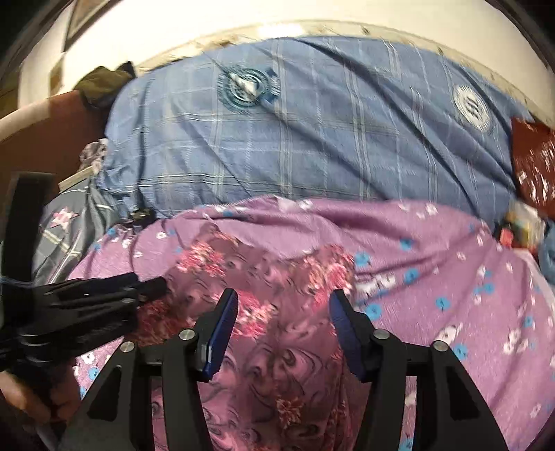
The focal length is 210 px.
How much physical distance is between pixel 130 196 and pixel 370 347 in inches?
23.95

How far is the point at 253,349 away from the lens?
0.537 ft

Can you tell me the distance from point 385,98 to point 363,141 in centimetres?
11.4

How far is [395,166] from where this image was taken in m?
0.36

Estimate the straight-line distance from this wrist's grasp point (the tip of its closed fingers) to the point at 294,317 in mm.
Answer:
65

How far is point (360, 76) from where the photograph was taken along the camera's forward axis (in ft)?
1.08

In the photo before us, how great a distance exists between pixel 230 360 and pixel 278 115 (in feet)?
1.38

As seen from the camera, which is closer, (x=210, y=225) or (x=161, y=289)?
(x=161, y=289)

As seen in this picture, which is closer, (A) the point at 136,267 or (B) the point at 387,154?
(A) the point at 136,267

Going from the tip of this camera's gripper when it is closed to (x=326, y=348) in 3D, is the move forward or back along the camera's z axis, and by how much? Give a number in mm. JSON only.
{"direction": "forward", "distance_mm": 24}

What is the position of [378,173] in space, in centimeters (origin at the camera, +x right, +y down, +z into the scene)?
(18.9, -12.4, 37.4)

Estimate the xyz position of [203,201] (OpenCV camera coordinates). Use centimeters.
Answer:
(-17.4, -8.0, 45.4)

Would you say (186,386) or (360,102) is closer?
(186,386)

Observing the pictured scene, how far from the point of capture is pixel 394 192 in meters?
0.37

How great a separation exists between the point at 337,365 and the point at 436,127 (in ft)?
1.51

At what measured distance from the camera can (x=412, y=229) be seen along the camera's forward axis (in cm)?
28.2

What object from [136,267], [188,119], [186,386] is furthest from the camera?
[188,119]

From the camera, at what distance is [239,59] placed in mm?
366

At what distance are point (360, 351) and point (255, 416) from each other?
0.354 feet

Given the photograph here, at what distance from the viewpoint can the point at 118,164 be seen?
0.47m

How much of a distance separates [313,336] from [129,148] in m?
0.63

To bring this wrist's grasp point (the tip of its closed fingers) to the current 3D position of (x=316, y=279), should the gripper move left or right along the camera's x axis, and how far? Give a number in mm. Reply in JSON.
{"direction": "right", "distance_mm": 35}

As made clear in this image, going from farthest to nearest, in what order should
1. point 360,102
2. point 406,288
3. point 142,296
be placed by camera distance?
point 360,102, point 406,288, point 142,296

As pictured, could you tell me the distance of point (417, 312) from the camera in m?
0.21

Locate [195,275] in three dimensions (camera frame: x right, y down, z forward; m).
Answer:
(-0.099, 0.044, 0.229)

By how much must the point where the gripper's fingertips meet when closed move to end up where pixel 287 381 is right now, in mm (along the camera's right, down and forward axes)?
(3, 72, 6)

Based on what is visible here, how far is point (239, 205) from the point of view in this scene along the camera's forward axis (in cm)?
42.9
